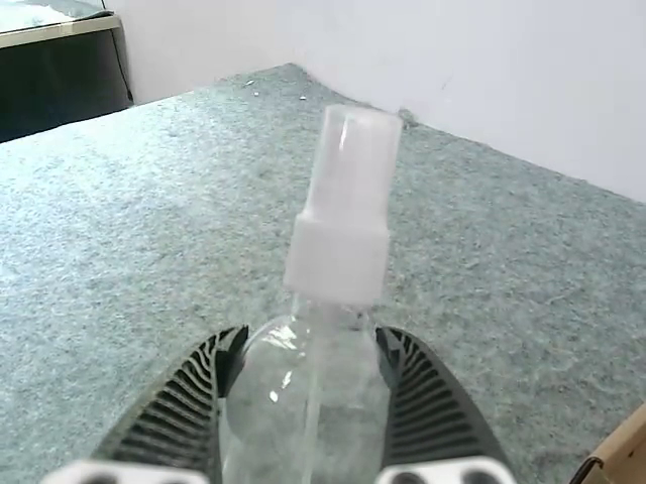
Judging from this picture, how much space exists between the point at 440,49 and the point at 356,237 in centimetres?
51.3

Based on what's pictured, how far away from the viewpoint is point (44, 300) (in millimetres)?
292

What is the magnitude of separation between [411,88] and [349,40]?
119 mm

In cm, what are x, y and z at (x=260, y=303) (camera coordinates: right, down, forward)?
(-4.6, 3.9, 29.3)

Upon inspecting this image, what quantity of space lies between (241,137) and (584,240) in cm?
33.5

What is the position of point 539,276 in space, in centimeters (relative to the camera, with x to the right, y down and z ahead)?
(16.6, 2.7, 36.5)

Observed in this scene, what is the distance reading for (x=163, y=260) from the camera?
0.319 m

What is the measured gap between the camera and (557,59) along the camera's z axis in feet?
1.536

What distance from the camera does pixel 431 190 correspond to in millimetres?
460

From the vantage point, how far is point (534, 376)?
0.288m

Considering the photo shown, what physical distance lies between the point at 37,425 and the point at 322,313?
0.199 meters

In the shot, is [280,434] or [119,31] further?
[119,31]

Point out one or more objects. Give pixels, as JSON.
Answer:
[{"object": "clear bottle", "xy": [308, 413]}]

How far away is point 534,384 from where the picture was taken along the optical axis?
0.284 meters

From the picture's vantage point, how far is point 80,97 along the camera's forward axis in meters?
1.054

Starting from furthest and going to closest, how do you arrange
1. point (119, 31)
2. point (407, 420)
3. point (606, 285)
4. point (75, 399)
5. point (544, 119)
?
point (119, 31) → point (544, 119) → point (606, 285) → point (75, 399) → point (407, 420)

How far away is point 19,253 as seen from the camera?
0.326 m

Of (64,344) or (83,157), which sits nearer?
(64,344)
